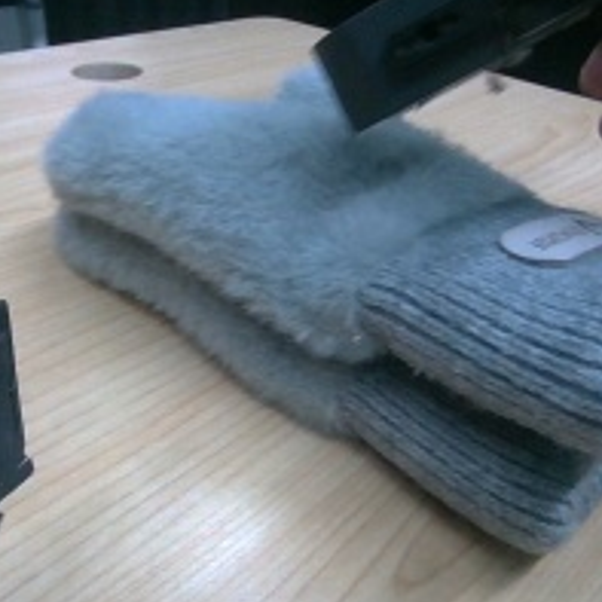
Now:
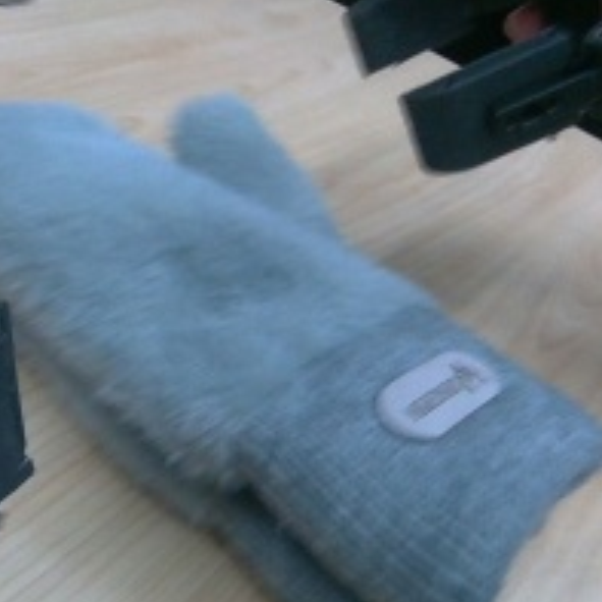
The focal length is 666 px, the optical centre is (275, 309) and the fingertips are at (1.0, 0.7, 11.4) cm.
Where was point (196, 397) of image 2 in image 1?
[322, 269]
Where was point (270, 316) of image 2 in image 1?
[386, 197]
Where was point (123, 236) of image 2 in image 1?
[243, 146]
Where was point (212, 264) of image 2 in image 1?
[327, 165]
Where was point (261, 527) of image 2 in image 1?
[397, 399]
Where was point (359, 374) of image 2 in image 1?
[479, 228]
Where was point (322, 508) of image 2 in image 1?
[458, 326]
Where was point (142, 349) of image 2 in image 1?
[267, 239]
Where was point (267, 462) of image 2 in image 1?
[397, 303]
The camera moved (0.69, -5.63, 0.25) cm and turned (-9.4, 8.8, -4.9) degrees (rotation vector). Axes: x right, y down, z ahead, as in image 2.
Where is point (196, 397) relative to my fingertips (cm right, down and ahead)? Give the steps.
In image 1: (322, 269)
Lens distortion: small
Without the rotation = (322, 269) rotated by (9.4, -8.8, 4.9) degrees = (227, 157)
Shift in y = 157 - 397 = -240 px
Pixels from centre = 157 - 309 = -152 px
Depth = (focal length * move down - pixels from centre * move ahead) / shift = (666 * (-5.63) - (-152) * 0.25) / (-240) = (-3749.58 - (-38)) / (-240) = -3711.58 / (-240) = 15.5 cm
Right of the camera = (x - centre x) * depth / focal length = (196 - 275) * 15.5 / 666 = -1.8 cm
Down from the camera = (y - centre y) * depth / focal length = (397 - 309) * 15.5 / 666 = 2.0 cm
Offset = (right, down, depth) - fingertips = (-1.8, 2.0, 15.5) - (1.0, 0.7, 11.4) = (-2.8, 1.3, 4.1) cm
Is that point where the fingertips would close? no
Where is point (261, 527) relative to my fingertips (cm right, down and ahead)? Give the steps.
In image 1: (397, 399)
Lens distortion: small
Without the rotation = (397, 399) rotated by (9.4, -8.8, 4.9) degrees = (289, 294)
Shift in y = 294 - 527 = -233 px
Pixels from centre = 294 - 309 = -15 px
Depth = (focal length * move down - pixels from centre * move ahead) / shift = (666 * (-5.63) - (-15) * 0.25) / (-233) = (-3749.58 - (-3.75)) / (-233) = -3745.83 / (-233) = 16.1 cm
Right of the camera = (x - centre x) * depth / focal length = (261 - 275) * 16.1 / 666 = -0.3 cm
Down from the camera = (y - centre y) * depth / focal length = (527 - 309) * 16.1 / 666 = 5.3 cm
Offset = (right, down, depth) - fingertips = (-0.3, 5.3, 16.1) - (1.0, 0.7, 11.4) = (-1.3, 4.6, 4.7) cm
Is that point where the fingertips would close? no
